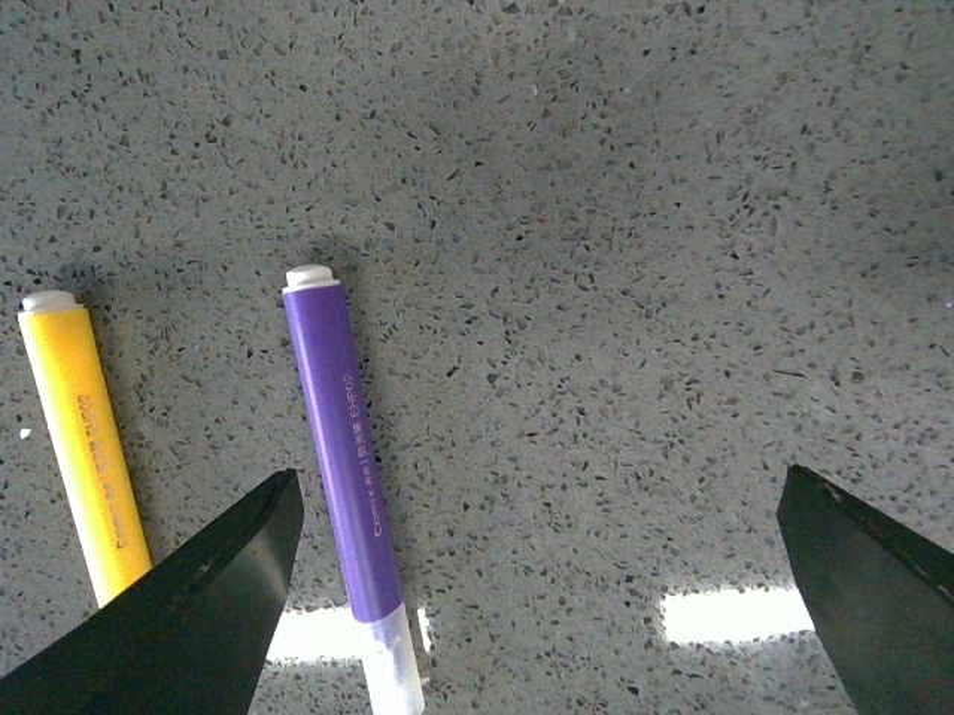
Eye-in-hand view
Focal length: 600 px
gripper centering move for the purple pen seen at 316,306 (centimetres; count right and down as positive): [-5, -1]
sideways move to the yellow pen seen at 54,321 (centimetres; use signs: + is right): -12
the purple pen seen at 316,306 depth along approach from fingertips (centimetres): 6
